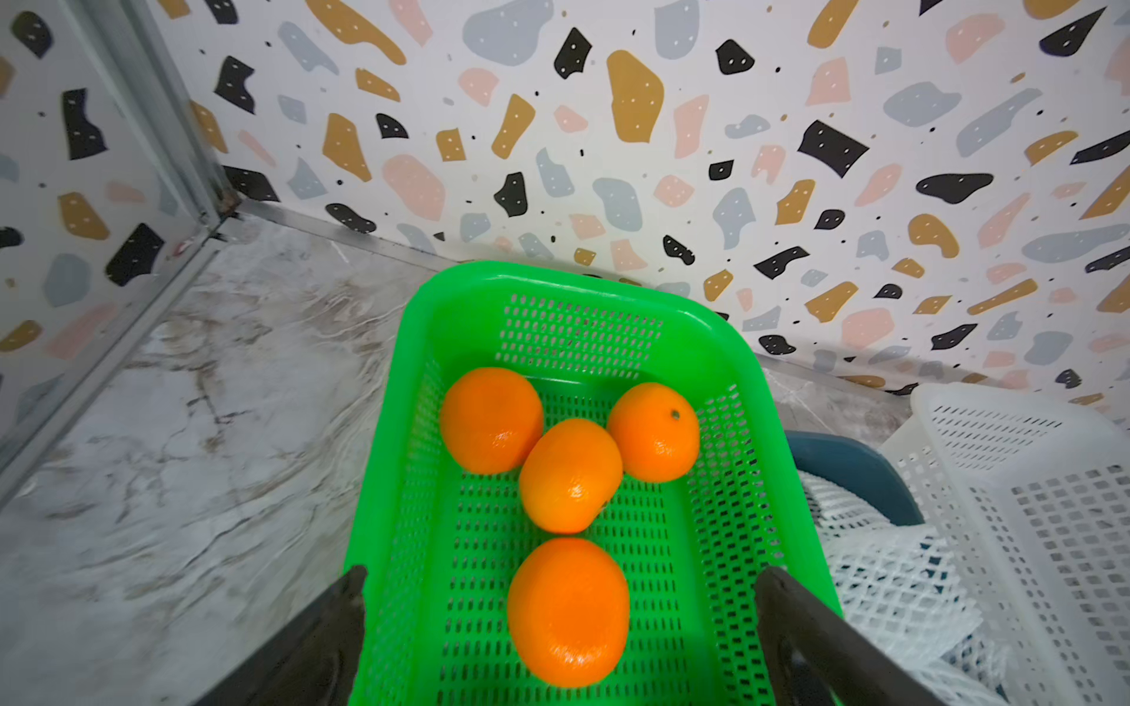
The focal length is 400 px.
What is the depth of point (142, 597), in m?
0.226
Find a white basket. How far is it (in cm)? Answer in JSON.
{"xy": [1014, 464], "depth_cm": 41.0}
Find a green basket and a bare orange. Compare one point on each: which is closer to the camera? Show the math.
Green basket: pixel (445, 535), depth ~ 27.5 cm
Bare orange: pixel (567, 601), depth ~ 22.3 cm
Depths: 22.3 < 27.5
Closer to the camera: bare orange
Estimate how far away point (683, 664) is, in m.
0.274
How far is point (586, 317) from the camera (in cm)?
31.2
